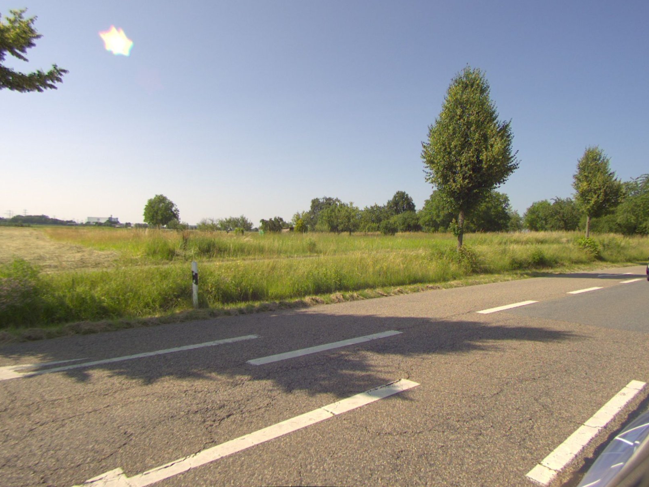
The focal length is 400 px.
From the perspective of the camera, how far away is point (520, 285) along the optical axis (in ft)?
49.2

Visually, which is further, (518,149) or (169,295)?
(518,149)

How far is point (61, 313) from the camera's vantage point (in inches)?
299

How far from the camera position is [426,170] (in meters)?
20.5

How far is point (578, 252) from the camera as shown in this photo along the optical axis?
3065 cm

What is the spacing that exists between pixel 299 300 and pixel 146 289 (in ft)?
11.9

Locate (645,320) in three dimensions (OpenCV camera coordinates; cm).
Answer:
(642, 148, 842)

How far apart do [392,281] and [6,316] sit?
11.9 m

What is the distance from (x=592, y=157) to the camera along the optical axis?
32.9 metres

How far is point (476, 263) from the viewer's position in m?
20.3

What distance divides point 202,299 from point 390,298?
16.9 feet

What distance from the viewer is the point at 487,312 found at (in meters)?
9.06

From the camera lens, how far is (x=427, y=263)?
1858 centimetres

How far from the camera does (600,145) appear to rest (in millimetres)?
32546

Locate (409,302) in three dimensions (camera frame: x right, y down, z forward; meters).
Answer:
(2.18, 1.45, 10.55)

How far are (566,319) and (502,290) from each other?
4.98 meters

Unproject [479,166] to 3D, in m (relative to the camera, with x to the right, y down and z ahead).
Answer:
(7.56, -3.64, 20.13)

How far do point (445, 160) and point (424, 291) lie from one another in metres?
8.91

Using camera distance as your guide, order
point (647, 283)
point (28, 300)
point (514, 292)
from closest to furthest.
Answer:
point (28, 300), point (514, 292), point (647, 283)

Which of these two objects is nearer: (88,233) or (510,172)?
(510,172)

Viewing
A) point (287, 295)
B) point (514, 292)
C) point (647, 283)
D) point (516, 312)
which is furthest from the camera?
point (647, 283)

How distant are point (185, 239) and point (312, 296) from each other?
29.4 ft
